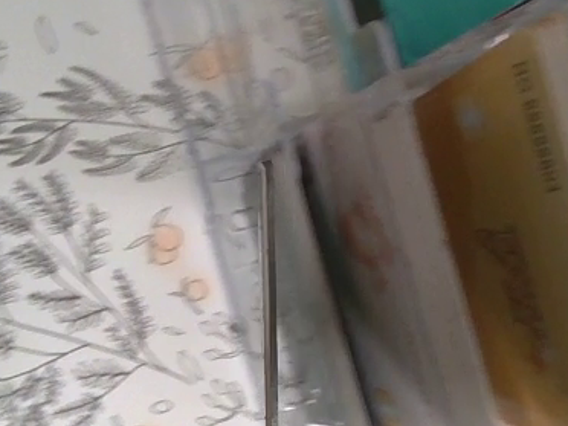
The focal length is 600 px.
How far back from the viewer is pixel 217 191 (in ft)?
0.662

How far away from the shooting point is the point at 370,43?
0.463ft

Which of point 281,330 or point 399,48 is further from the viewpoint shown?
point 281,330

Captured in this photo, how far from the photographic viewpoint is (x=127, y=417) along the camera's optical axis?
19.8 centimetres

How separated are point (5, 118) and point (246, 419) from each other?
131 mm

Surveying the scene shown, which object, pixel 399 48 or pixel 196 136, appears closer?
pixel 399 48

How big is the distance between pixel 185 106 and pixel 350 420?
0.395 ft

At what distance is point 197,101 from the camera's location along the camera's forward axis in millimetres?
203

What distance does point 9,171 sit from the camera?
0.658 feet

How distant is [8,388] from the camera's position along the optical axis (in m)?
0.197

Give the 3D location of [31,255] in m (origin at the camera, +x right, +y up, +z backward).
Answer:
(-0.086, -0.015, -0.199)

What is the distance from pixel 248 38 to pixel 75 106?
6.3cm

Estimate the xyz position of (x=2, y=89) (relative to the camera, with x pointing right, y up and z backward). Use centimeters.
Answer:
(-9.6, 4.2, -20.2)

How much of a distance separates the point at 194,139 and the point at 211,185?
0.054 feet

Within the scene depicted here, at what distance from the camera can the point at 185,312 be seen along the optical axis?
20.0 centimetres

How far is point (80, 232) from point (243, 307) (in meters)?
0.061

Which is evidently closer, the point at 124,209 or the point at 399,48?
the point at 399,48

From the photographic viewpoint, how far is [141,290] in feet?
0.655

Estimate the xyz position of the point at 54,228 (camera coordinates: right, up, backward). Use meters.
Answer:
(-0.078, -0.005, -0.200)

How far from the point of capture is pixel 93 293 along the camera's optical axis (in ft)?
0.654

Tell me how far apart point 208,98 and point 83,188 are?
0.052 metres
